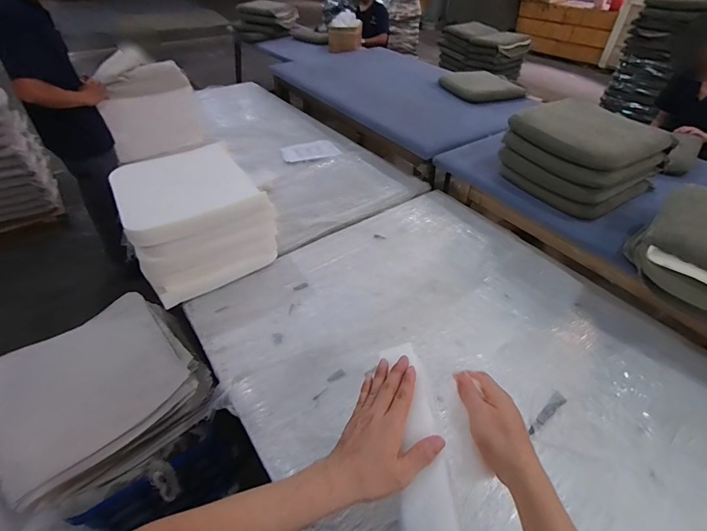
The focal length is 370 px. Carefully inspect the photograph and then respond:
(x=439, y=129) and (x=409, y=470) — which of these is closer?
(x=409, y=470)

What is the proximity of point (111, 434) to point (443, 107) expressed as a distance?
7.368ft

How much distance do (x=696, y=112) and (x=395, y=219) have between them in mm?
1776

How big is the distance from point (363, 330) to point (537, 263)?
716 mm

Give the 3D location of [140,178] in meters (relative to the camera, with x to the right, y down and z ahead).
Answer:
(-0.774, -0.316, 1.334)

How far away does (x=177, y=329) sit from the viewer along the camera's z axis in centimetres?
120.7

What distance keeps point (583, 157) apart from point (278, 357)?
122.8 centimetres

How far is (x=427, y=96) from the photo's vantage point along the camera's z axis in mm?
2297

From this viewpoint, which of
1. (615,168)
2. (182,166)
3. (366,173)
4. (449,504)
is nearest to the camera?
(449,504)

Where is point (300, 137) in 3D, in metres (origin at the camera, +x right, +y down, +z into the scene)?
(-0.335, -0.811, 2.329)

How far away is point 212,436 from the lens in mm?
1230

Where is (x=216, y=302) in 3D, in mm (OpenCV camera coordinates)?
(-454, 123, 1217)

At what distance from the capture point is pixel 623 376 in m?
1.005

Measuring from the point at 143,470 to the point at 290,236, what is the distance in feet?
2.865

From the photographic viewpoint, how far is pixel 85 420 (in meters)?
1.005

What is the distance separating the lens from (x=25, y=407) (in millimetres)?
1035

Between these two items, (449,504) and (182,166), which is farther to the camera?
(182,166)

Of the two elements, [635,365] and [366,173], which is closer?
[635,365]

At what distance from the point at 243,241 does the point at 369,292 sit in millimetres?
453

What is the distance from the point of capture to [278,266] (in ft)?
4.389

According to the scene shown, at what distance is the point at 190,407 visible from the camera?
114.5cm

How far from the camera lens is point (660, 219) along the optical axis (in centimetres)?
98.7

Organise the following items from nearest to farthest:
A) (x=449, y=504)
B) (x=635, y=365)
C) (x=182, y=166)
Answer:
(x=449, y=504)
(x=635, y=365)
(x=182, y=166)
